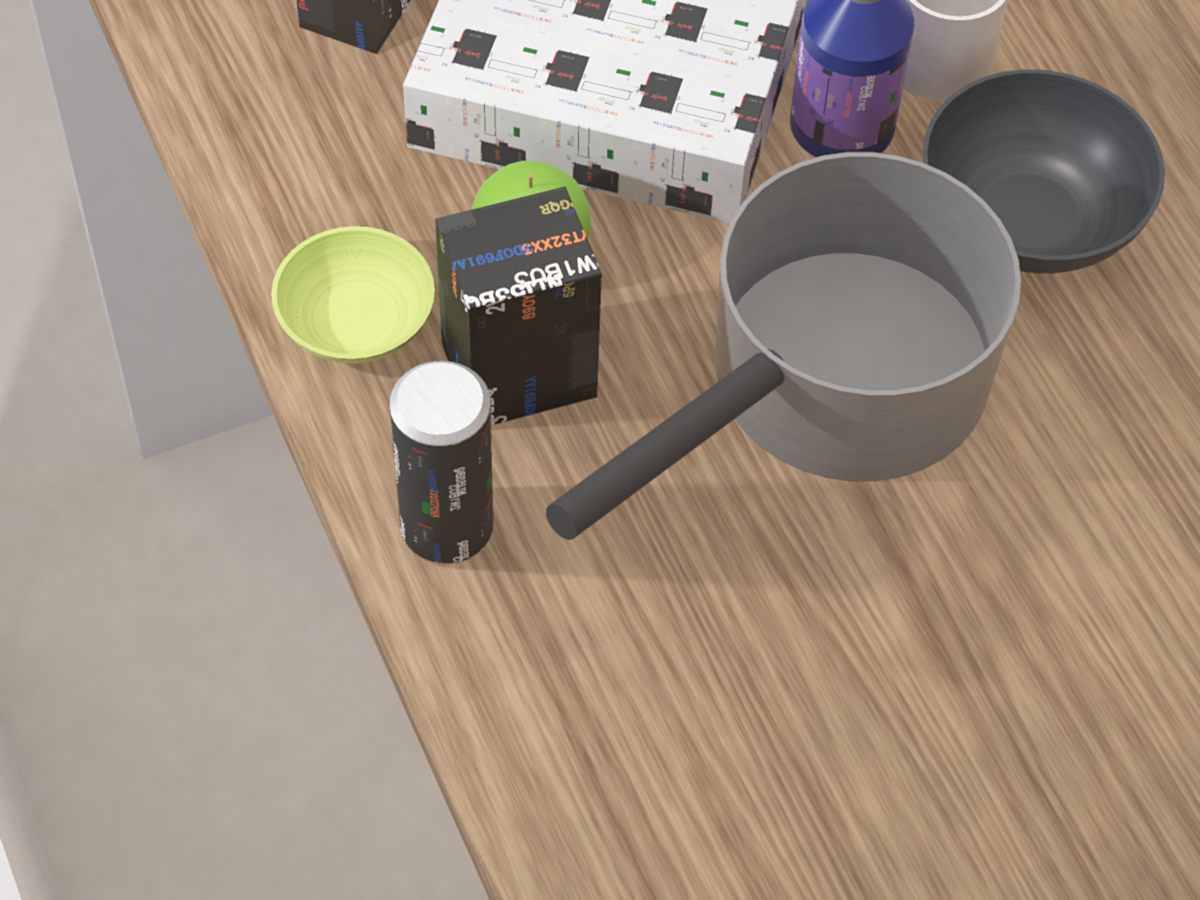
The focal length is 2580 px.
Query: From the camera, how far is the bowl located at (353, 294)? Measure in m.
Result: 1.55
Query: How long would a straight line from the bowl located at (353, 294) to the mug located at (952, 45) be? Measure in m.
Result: 0.40
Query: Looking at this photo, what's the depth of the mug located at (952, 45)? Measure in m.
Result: 1.60
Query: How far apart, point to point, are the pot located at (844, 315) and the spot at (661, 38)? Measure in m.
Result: 0.21
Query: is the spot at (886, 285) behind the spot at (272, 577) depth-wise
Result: no
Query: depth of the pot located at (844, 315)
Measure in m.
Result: 1.55
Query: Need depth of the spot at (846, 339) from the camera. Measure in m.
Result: 1.54
